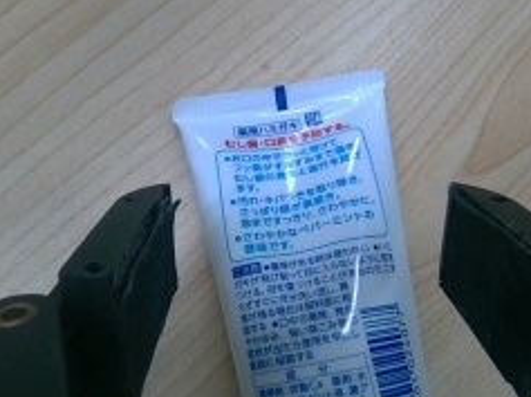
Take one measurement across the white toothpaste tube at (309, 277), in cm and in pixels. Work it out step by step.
Real size: about 4.8 cm
Edges: (221, 291), (409, 263)
Size in the image = sqrt((409 - 221)^2 + (291 - 263)^2) = 190 px
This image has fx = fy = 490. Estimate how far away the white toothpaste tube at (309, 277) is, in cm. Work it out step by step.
Distance = focal length * real size / size in the image = 490 * 4.8 / 190 = 12.4 cm
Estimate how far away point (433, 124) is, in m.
0.148
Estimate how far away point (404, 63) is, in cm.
15.1
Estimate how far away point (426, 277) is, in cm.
14.1
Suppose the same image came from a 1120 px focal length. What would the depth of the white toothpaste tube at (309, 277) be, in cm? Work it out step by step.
Distance = focal length * real size / size in the image = 1120 * 4.8 / 190 = 28.3 cm
